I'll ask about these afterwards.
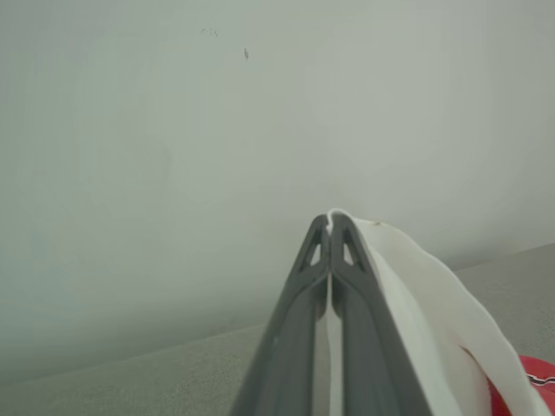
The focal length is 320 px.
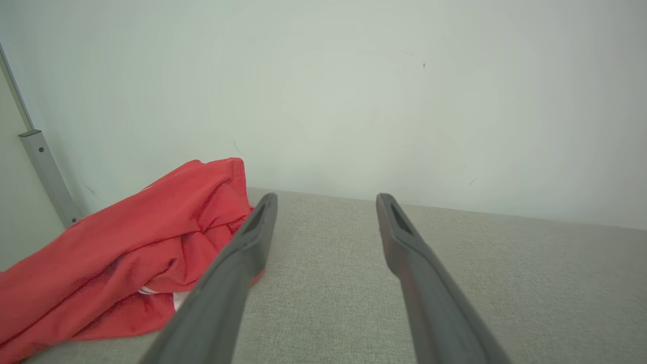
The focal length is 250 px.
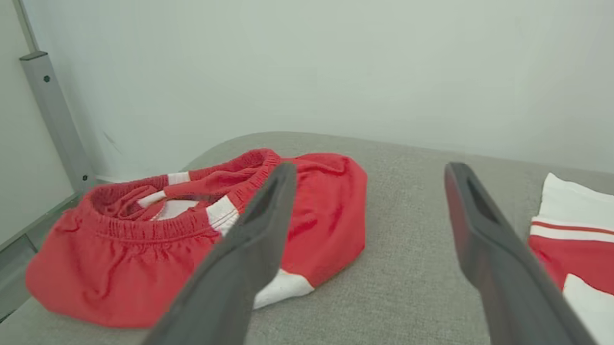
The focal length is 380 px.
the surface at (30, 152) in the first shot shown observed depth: 290 millimeters
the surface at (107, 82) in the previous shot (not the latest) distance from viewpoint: 538 millimeters
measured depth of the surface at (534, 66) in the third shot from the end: 386 millimeters
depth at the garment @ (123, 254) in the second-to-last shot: 220 millimeters
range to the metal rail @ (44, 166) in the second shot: 591 millimeters
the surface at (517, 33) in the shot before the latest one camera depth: 443 millimeters
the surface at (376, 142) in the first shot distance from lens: 380 millimeters
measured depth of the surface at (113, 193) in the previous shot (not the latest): 680 millimeters
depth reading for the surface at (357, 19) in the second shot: 452 millimeters
